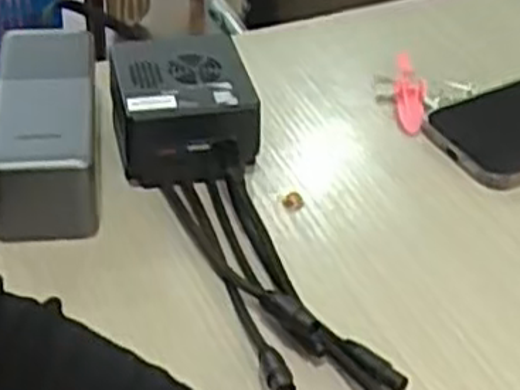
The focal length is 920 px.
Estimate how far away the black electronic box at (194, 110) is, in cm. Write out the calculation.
Edge pixels: (186, 35), (186, 181)
Actual size ≈ 8.2 cm
Size in pixels = 181 - 35 = 146 px
Distance from the camera = focal length · actual size / size in pixels = 920 · 8.2 / 146 = 51.7 cm
